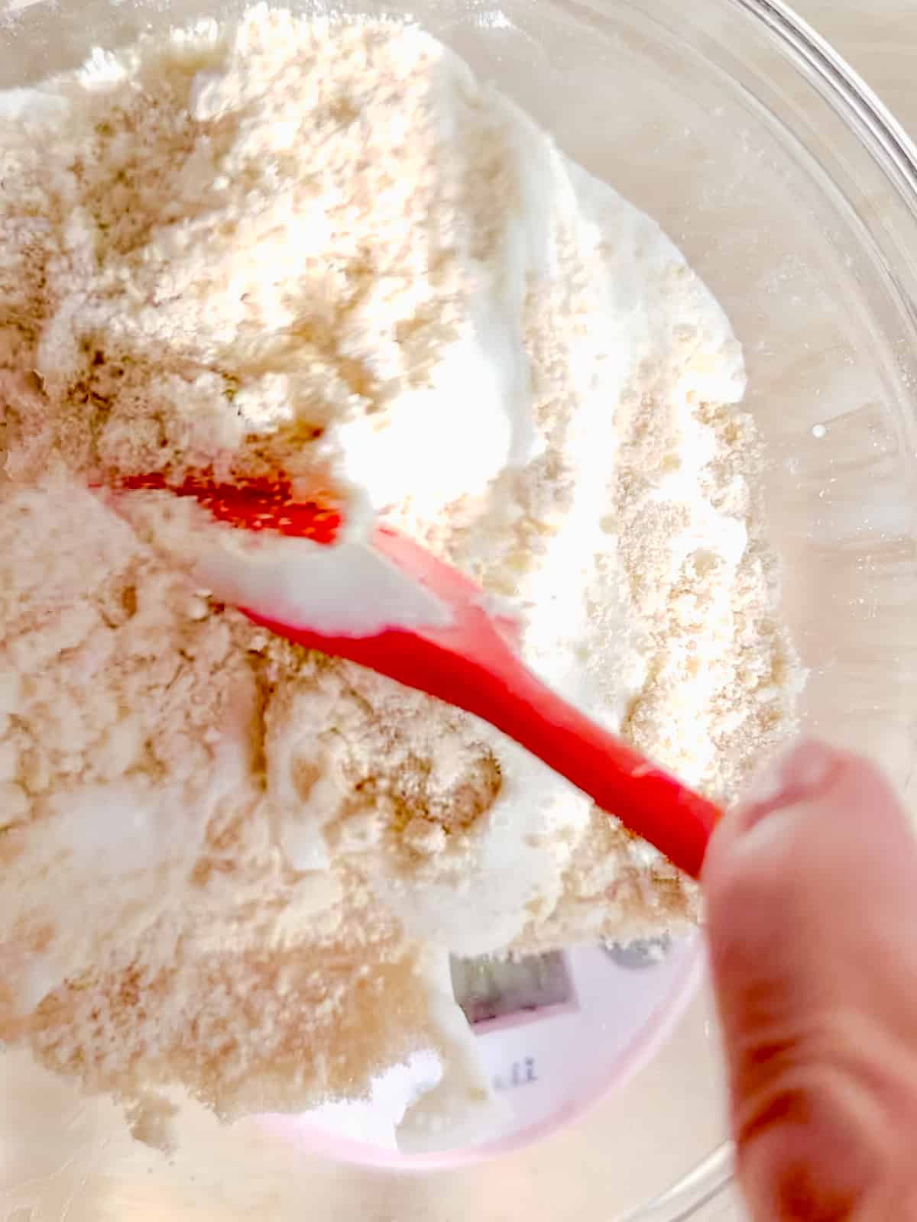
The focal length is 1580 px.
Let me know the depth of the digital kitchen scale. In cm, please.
42
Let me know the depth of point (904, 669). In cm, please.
41
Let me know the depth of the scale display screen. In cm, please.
41
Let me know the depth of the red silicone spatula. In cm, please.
36
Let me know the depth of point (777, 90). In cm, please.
40
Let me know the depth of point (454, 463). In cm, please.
38
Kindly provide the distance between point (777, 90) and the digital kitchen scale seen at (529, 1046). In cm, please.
26
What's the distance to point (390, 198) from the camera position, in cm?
37
